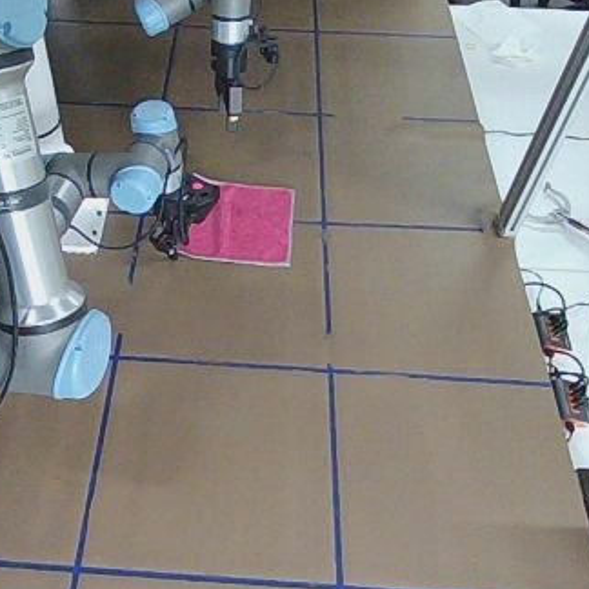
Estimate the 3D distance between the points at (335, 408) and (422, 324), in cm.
27.2
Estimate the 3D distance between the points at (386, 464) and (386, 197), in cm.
69.0
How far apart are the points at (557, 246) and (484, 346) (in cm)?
49.2
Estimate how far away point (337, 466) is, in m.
1.13
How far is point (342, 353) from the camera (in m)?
1.26
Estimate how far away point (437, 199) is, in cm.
152.0
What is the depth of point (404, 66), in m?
1.84
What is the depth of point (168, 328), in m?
1.30
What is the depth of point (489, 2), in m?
2.20
